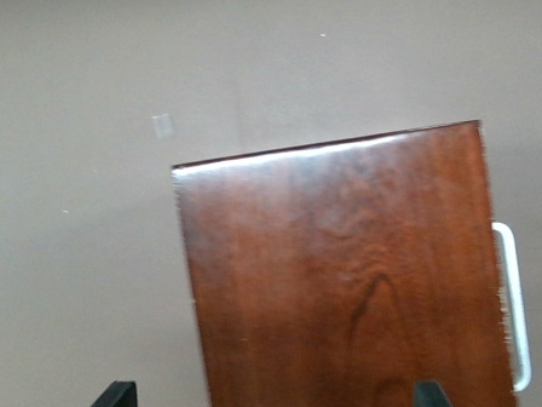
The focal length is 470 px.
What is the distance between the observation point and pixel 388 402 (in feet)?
1.243

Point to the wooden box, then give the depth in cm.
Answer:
(327, 149), 38.5 cm

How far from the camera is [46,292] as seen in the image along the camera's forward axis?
61.6 centimetres

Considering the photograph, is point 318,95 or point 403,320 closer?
point 403,320

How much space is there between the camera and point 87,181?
2.010 ft

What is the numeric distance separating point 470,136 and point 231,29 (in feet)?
1.142

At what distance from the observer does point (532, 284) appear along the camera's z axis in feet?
1.867

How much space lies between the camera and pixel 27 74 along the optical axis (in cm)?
61.7

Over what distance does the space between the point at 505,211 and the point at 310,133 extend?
266 mm

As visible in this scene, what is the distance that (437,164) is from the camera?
1.238 ft

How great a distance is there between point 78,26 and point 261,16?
23.1 cm

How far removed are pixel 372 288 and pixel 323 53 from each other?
33.4cm

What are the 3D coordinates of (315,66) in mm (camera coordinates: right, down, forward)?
(56, -172, 593)

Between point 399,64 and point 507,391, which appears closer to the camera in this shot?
point 507,391

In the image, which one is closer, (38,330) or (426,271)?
(426,271)

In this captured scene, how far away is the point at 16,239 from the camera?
619 millimetres

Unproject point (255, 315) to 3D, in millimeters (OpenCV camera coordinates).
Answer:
(-12, 93, 388)

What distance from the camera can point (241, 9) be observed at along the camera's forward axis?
1.963 ft
